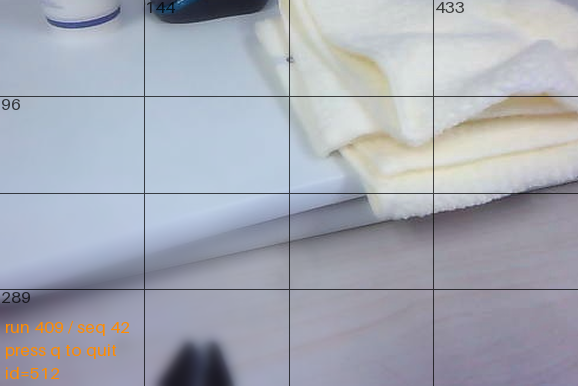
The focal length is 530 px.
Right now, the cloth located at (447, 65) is 211 millimetres from the gripper tips.
